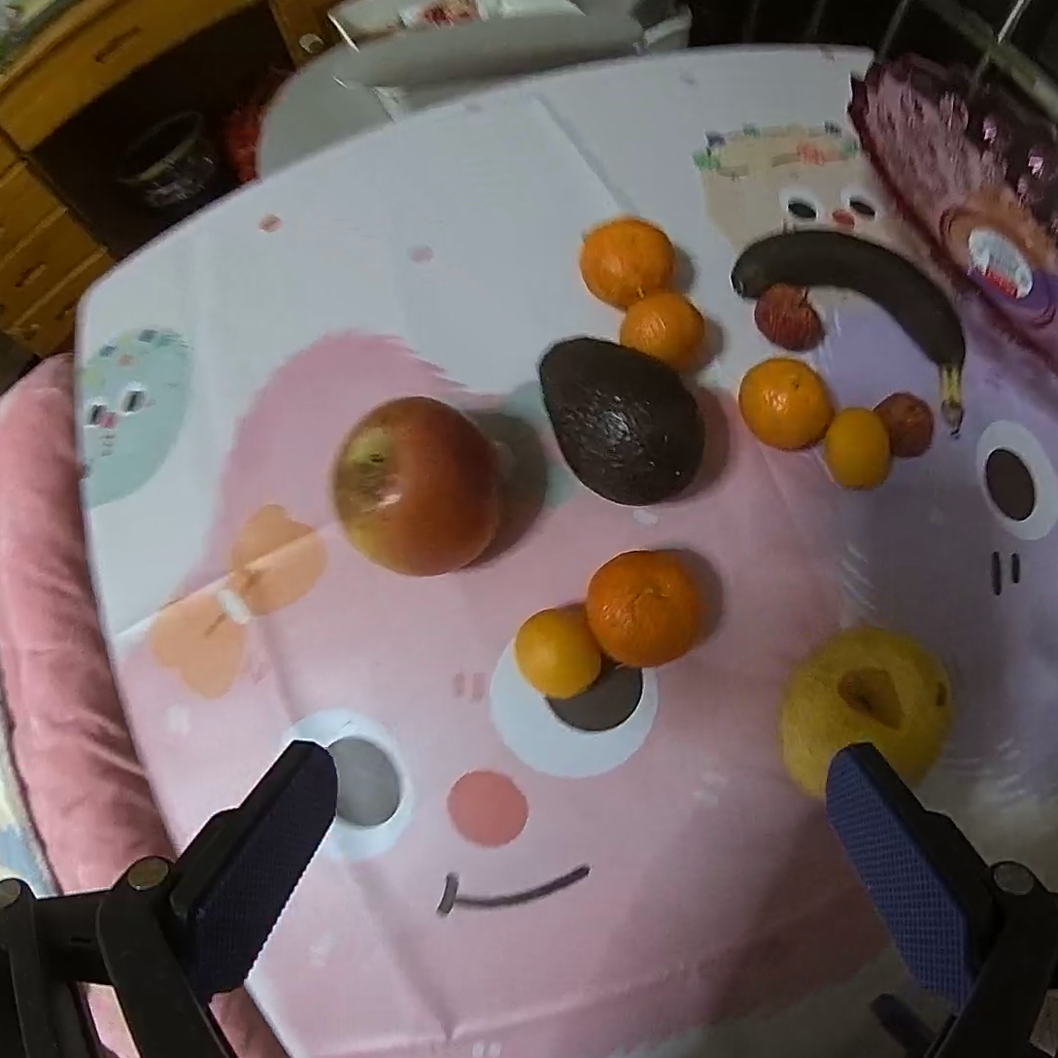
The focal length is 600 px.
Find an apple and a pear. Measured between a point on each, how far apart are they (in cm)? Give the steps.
Apple: at (419, 484), depth ≈ 20.1 cm
Pear: at (866, 705), depth ≈ 19.5 cm
Gap in the image plane ≈ 17.7 cm
Depth gap = 20.1 - 19.5 = 0.6 cm
Total distance = sqrt(gap in the image plane^2 + depth gap^2) = sqrt(17.7^2 + 0.6^2) = 17.7 cm
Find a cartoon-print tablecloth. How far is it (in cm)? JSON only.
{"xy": [404, 895], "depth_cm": 23.0}
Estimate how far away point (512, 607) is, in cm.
24.8
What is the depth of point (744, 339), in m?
0.266
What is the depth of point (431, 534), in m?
0.209
